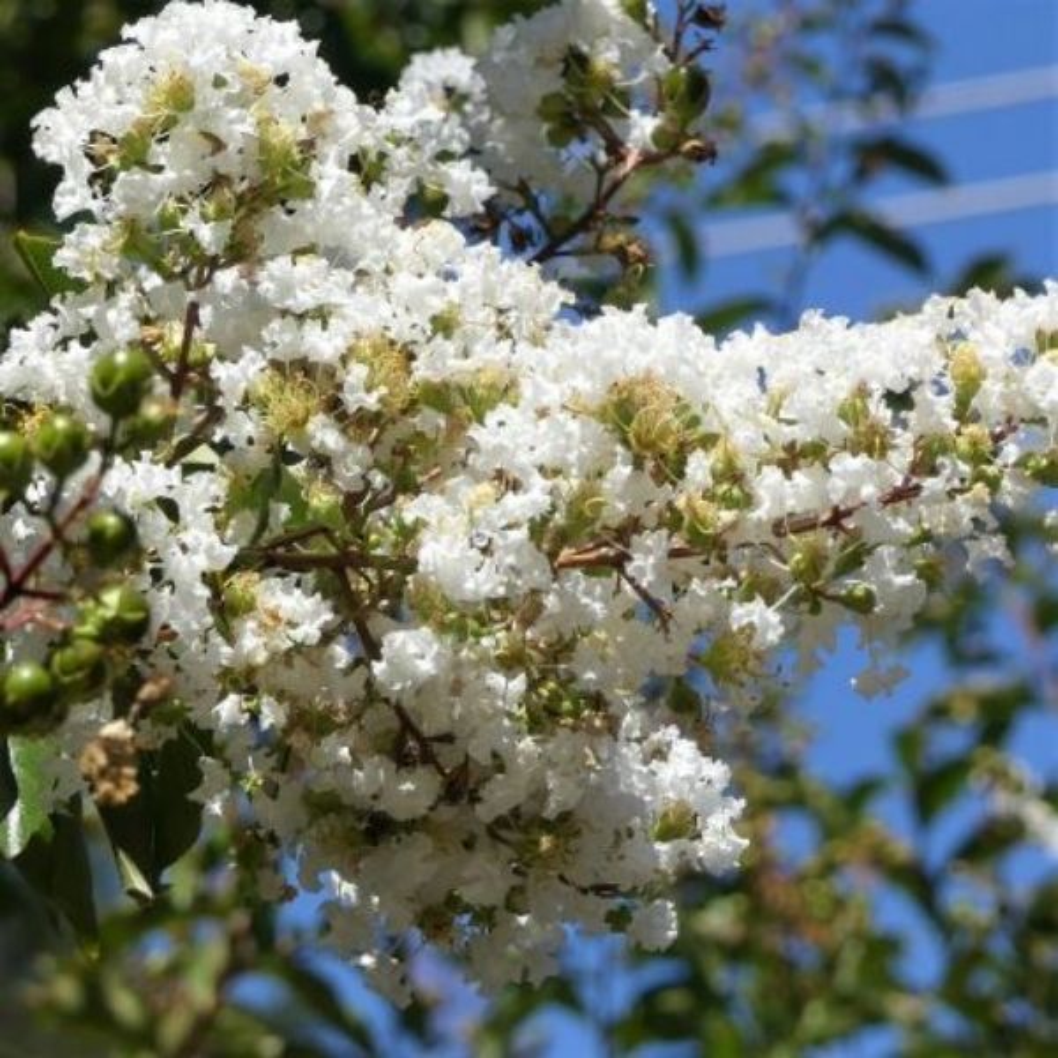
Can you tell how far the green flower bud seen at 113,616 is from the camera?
44.1 centimetres

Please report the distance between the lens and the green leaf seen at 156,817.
51.2 centimetres

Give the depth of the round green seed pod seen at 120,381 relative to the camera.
44.8 centimetres

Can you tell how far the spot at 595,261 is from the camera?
59.9 centimetres

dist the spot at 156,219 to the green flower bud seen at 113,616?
8.6 centimetres

